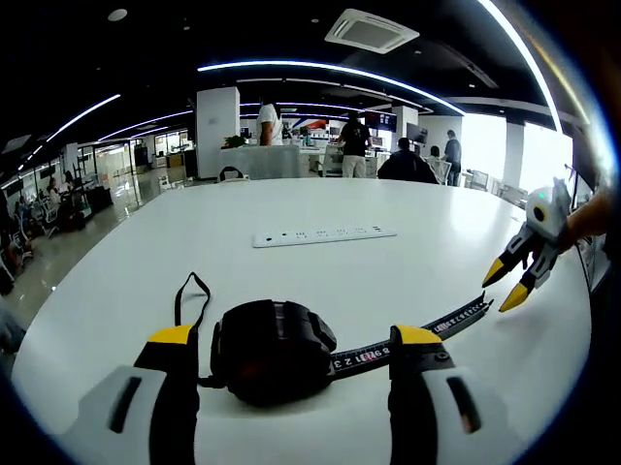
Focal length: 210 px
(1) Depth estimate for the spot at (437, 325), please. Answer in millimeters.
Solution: 177 millimetres
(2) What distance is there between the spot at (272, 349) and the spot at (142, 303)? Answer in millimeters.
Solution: 229 millimetres
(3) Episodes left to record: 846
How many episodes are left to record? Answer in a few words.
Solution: 846 episodes
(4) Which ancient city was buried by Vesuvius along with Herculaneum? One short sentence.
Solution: Pompeii was buried by the eruption of Vesuvius in AD 79.
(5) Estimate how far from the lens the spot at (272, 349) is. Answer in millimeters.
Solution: 98 millimetres
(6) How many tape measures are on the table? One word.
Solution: One
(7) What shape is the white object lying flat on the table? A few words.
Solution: A long, thin rectangular strip
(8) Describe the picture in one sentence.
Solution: A wide-angle view from a gripper shows a black tape measure partly pulled out on a white table, with another yellow-tipped gripper at the right and people in an office behind.
